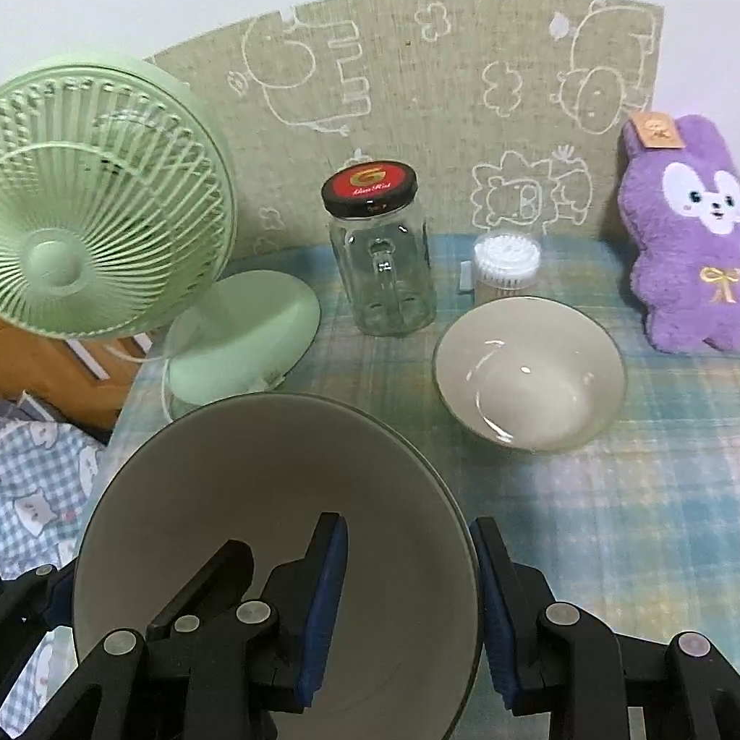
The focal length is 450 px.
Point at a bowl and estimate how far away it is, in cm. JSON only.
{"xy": [526, 369], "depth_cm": 32.0}
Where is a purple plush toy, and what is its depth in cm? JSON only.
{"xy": [683, 202], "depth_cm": 28.5}
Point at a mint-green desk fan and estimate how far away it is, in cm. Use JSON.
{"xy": [89, 202], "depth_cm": 16.8}
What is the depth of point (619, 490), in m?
0.290
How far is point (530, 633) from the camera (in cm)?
7.3
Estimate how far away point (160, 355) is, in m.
0.431
